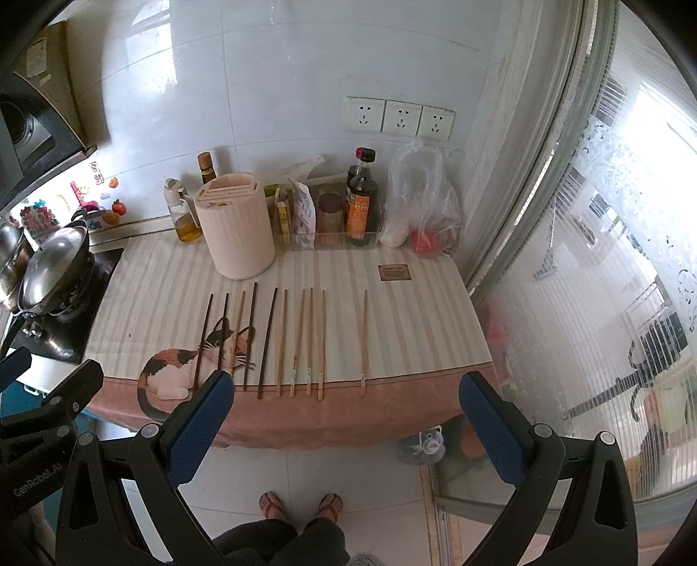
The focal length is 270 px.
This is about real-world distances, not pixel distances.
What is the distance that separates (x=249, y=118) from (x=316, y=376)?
0.564 m

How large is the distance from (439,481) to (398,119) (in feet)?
4.320

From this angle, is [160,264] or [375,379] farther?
[160,264]

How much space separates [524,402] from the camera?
1.728 ft

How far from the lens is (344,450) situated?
1040 mm

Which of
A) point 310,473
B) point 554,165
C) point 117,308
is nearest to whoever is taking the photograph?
point 554,165

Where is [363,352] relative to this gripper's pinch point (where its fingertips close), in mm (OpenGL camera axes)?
(28, -68, -370)

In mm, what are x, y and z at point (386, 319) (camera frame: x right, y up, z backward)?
(78, -47, -544)

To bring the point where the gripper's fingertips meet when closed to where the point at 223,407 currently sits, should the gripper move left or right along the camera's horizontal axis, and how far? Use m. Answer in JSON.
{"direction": "left", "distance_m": 0.054}

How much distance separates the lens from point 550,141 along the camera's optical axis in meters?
0.368

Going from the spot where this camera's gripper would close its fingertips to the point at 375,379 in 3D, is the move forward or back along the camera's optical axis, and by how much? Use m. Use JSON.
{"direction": "forward", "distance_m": 0.341}

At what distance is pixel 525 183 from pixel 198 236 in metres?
0.830

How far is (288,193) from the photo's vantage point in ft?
1.936

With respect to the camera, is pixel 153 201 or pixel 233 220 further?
pixel 153 201

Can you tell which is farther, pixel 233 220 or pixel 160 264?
pixel 160 264

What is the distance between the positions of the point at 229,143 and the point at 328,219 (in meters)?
0.309

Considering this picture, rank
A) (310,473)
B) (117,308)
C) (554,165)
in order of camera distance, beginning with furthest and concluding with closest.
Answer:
(310,473) → (117,308) → (554,165)

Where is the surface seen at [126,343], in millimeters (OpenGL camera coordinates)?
(-503, -106, -452)

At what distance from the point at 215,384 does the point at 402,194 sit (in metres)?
0.531

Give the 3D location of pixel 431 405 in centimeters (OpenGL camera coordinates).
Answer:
(15.2, -19.8, -44.6)

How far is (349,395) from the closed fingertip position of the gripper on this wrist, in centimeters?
34.9

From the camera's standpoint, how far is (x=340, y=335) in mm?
516

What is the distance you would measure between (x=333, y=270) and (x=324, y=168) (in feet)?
0.838

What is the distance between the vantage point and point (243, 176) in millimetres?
494

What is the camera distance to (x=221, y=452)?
970mm

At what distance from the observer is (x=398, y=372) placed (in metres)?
0.481

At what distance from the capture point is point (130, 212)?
0.592 metres
